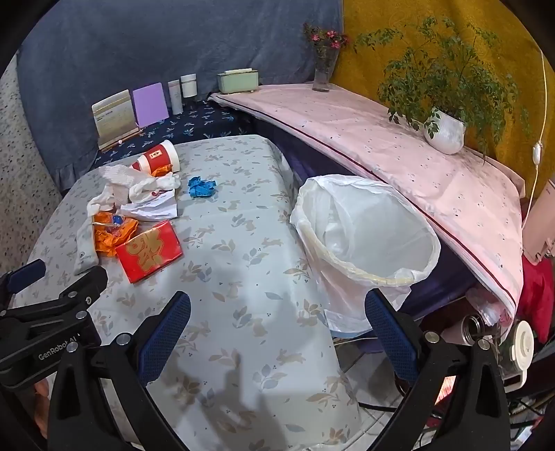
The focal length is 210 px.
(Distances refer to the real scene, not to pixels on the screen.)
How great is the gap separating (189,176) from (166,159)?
68 mm

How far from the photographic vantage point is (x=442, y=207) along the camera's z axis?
0.323 meters

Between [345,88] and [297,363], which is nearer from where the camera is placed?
[297,363]

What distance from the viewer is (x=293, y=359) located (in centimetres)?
19.7

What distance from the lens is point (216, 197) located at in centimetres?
37.2

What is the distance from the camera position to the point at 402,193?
36.3 cm

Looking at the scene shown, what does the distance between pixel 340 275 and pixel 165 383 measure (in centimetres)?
24.2

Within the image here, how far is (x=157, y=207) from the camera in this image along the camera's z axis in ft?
1.019

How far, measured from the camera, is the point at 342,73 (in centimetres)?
96.2

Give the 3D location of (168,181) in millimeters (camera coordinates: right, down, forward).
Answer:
(-198, -93, 341)

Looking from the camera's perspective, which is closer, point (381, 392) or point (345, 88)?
point (381, 392)

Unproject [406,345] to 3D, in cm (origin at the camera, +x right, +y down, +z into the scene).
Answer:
(4.9, 4.3, 6.3)

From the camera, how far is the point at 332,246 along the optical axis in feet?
1.613

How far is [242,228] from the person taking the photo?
0.320 meters

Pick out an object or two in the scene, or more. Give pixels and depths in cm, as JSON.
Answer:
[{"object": "potted plant", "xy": [444, 128], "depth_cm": 47.2}, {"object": "pink-covered ledge", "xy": [382, 139], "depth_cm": 52.6}, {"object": "green box", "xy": [238, 82], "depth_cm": 82.5}, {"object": "white bag", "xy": [368, 243], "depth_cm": 45.4}, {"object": "flower vase", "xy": [324, 75], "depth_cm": 93.5}]

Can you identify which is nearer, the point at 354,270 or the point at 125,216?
the point at 354,270

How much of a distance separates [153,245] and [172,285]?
6.0cm

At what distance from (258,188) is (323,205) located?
0.125m
